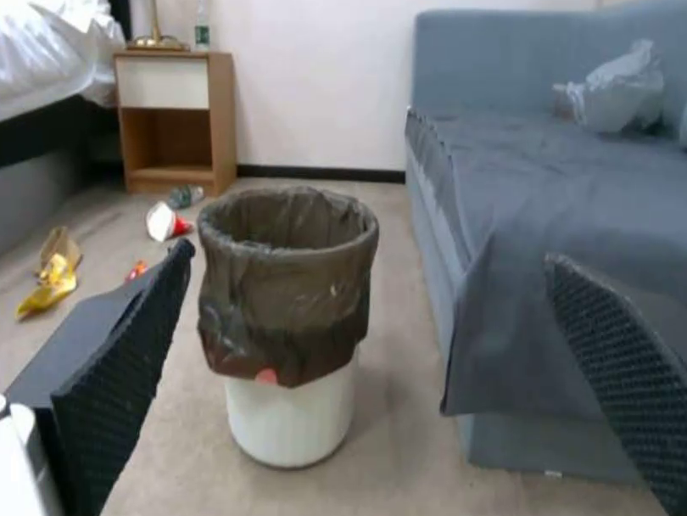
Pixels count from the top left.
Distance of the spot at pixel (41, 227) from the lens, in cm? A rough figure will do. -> Approximately 132cm.
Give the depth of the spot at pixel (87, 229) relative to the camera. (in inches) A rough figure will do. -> Approximately 51in.
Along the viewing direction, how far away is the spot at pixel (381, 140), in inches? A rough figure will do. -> Approximately 73in.
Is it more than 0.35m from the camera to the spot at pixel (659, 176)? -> Yes.
